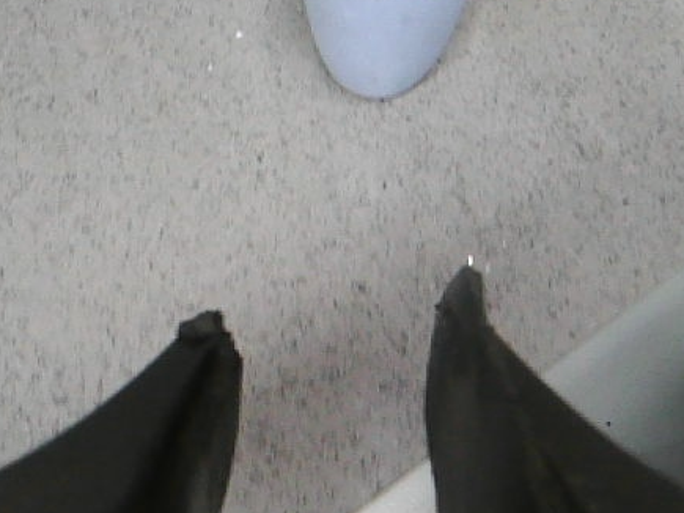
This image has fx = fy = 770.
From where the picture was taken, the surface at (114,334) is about 346 millimetres away.
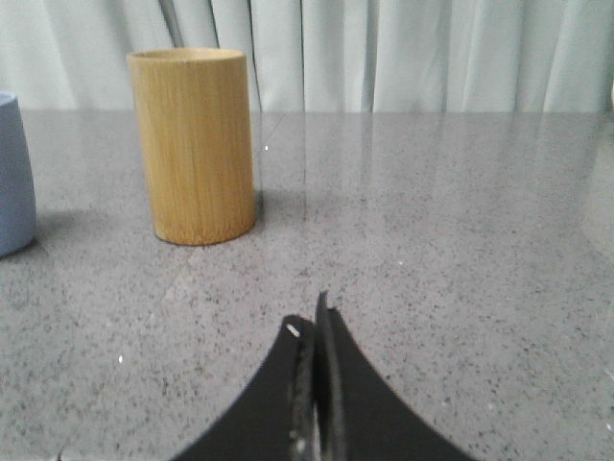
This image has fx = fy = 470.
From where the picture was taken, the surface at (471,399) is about 212 millimetres away.
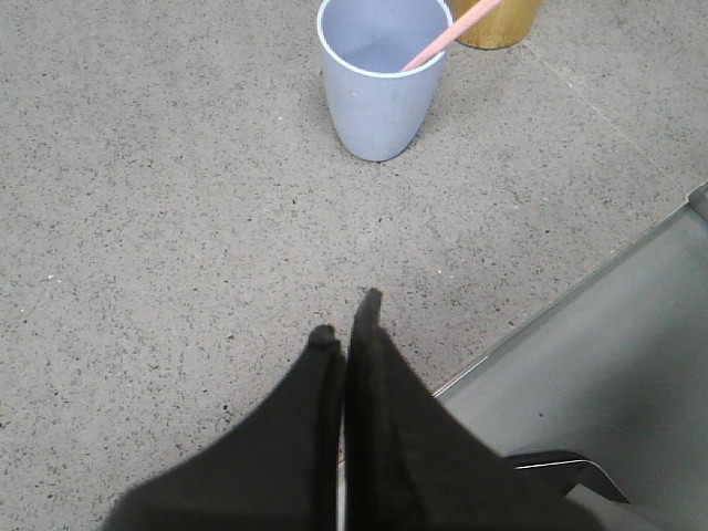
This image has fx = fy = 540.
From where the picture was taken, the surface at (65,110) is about 414 millimetres away.
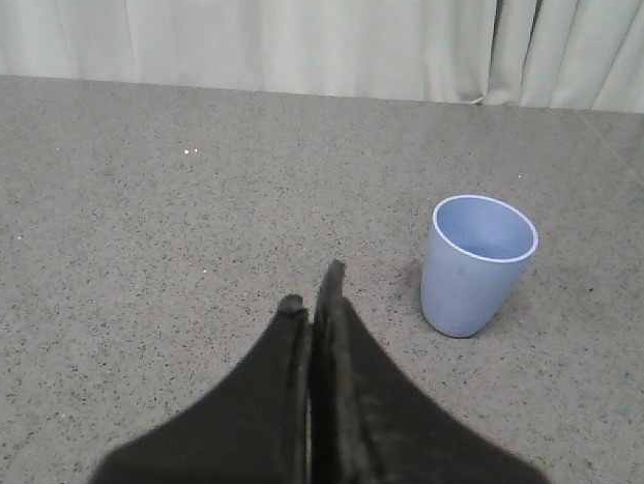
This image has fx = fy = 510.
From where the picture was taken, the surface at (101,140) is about 625 millimetres away.
